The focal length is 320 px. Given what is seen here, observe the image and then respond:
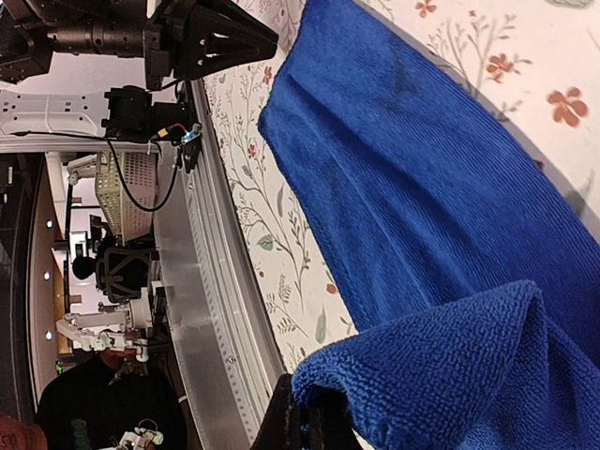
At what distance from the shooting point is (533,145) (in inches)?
4.00

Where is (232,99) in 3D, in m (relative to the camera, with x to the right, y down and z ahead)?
(-0.081, -0.145, 0.352)

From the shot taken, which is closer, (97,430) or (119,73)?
(119,73)

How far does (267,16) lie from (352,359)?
12.95 inches

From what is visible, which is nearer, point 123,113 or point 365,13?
point 365,13

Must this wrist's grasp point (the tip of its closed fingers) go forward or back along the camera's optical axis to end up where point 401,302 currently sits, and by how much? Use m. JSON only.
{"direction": "forward", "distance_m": 0.066}

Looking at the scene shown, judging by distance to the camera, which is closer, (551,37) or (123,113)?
(551,37)

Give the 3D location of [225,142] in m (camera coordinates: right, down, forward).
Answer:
(-0.093, -0.098, 0.374)

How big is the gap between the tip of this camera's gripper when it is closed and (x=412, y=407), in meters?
0.05

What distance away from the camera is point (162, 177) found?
0.75 meters

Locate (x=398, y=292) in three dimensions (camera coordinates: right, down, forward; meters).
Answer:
(0.051, 0.036, 0.160)

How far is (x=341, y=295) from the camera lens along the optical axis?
0.20 meters

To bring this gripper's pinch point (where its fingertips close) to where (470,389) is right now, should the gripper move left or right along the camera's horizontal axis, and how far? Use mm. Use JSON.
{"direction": "right", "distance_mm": 35}

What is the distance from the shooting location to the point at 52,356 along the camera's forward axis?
314.6 centimetres

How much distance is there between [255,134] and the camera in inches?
11.90

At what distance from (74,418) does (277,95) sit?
1.09m

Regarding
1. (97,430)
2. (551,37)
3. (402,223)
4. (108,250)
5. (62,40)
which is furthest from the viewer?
(108,250)

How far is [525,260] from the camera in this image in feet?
0.34

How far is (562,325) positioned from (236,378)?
370 millimetres

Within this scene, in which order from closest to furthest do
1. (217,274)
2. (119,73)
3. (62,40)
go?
(62,40), (217,274), (119,73)

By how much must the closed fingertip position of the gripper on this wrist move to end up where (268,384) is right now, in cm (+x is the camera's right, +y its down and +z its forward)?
(-3.5, 11.5, 20.7)

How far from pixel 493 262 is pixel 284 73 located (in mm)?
211

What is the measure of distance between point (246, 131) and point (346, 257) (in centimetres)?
19.3

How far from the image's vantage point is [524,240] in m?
0.10

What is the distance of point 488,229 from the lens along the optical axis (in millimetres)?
118

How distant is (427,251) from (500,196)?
0.04 meters

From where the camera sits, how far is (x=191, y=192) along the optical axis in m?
0.50
